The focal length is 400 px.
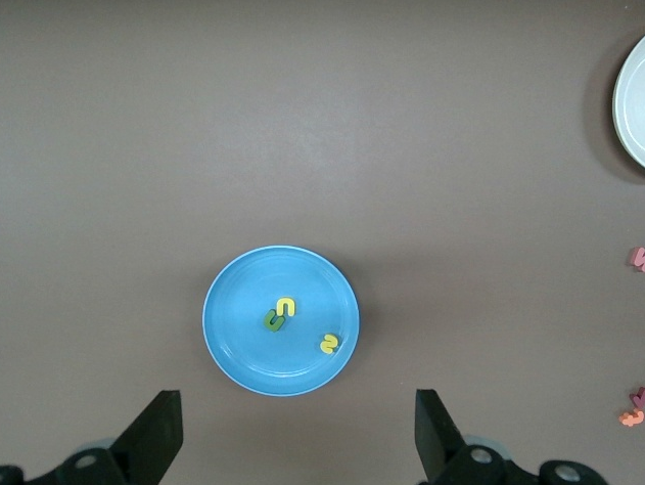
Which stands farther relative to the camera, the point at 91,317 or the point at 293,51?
the point at 91,317

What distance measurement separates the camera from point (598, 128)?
0.502 m

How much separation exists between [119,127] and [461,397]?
574 mm

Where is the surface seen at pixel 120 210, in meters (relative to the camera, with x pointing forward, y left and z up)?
(0.504, 0.258, 0.041)

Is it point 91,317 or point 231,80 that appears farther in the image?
point 91,317

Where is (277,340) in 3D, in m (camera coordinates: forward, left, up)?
(0.523, 0.059, -0.129)

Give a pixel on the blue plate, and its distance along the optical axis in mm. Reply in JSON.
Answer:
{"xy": [248, 348], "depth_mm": 524}

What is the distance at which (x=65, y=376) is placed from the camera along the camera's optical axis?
1.735ft

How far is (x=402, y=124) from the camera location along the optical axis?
19.59 inches

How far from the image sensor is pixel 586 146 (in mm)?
505

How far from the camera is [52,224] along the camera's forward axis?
505 millimetres

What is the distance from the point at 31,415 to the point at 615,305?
0.811 metres

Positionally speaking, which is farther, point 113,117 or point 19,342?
point 19,342

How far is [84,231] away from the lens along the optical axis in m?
0.507

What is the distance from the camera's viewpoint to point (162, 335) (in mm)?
525

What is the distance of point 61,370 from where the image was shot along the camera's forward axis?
1.733 feet

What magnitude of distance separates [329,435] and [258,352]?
15.7cm

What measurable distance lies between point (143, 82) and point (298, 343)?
38.2 centimetres
